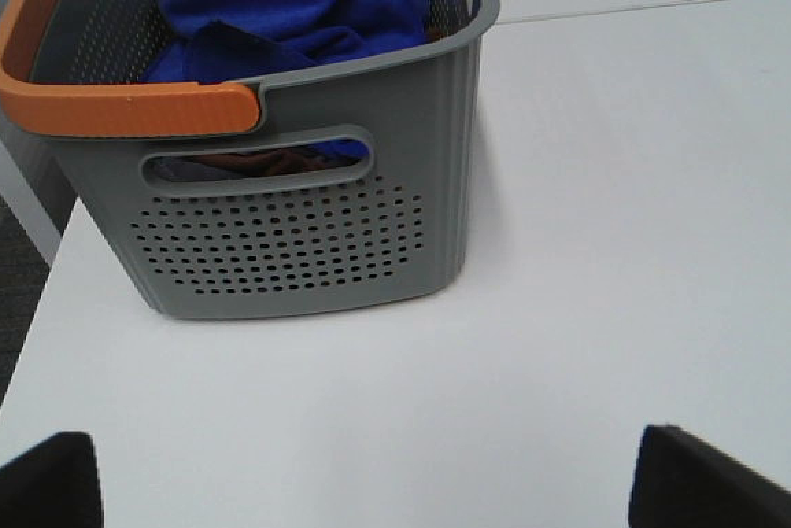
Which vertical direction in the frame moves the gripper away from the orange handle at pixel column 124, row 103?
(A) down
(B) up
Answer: A
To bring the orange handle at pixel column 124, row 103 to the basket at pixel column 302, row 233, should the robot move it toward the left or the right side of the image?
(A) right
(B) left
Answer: A
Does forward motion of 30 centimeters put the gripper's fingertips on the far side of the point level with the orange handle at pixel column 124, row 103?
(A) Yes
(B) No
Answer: A
